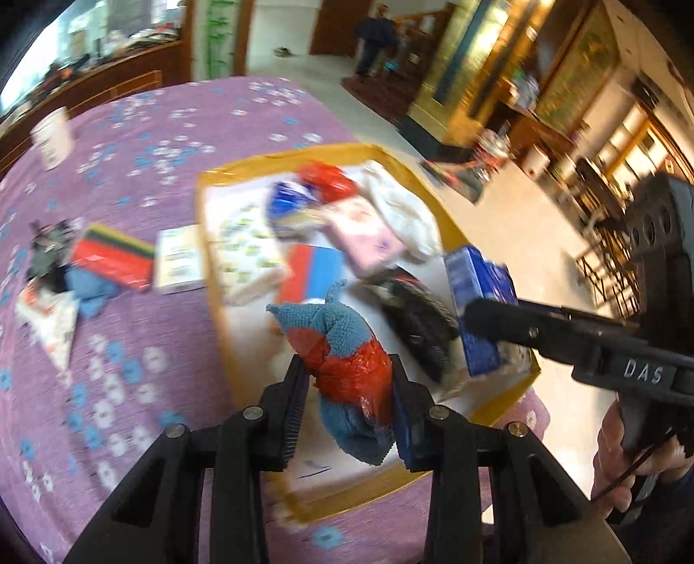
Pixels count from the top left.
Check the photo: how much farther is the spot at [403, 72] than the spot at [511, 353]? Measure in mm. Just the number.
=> 2223
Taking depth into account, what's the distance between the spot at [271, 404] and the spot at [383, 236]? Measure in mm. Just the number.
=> 197
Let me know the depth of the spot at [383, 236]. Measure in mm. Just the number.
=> 246
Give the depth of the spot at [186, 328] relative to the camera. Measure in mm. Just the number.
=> 194
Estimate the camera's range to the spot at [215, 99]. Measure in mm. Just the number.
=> 402
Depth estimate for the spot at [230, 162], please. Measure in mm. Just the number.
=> 306
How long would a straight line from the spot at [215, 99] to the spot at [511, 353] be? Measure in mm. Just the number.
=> 636
